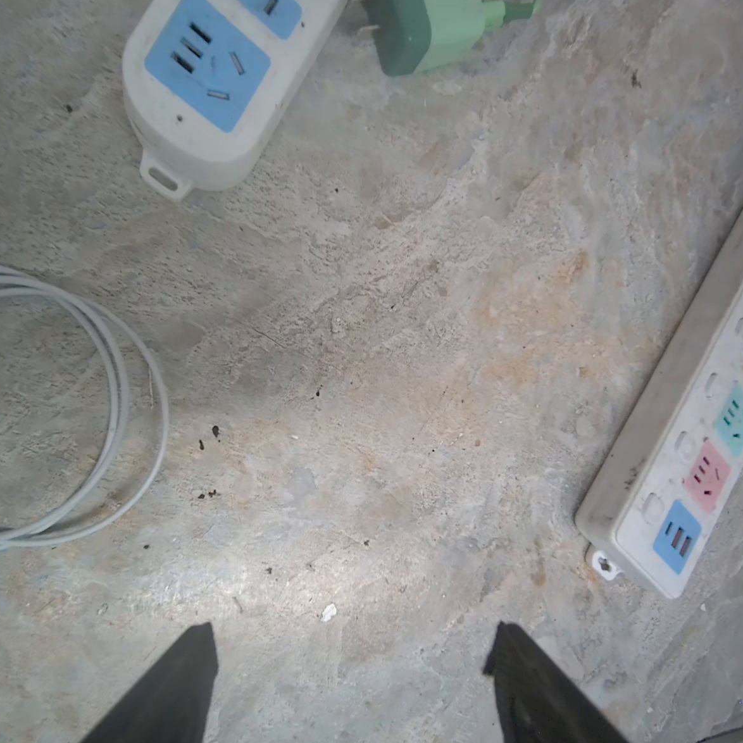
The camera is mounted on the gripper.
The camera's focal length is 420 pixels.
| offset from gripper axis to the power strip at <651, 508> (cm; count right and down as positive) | +17.5, +8.2 |
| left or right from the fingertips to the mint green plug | right |
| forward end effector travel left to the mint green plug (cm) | 17.1 |
